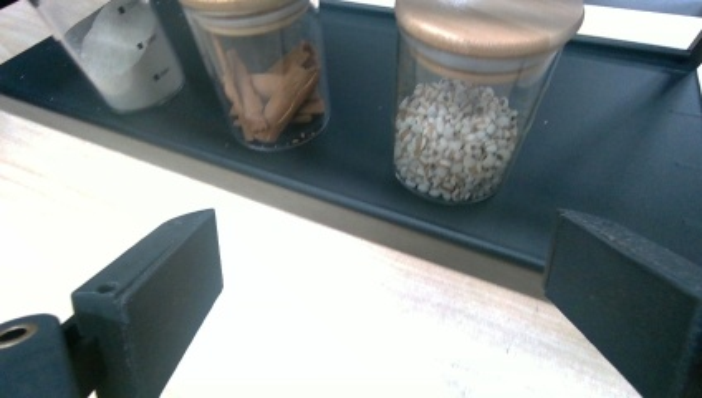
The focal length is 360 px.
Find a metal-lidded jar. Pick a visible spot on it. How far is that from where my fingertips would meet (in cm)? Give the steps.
Where the fingertips would meet: pixel (379, 220), depth: about 11.2 cm
Metal-lidded jar: pixel (257, 35), depth: about 15.5 cm
Ahead = object depth - fingertip depth = 15.5 - 11.2 = 4.3 cm
Right of the fingertips: about -4.9 cm
Down from the fingertips: about -7.7 cm
Total distance = sqrt(ahead^2 + right^2 + down^2) = sqrt(4.3^2 + (-4.9)^2 + (-7.7)^2) = 10.1 cm
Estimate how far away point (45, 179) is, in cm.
22.0
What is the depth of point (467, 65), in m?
0.12
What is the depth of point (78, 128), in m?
0.24
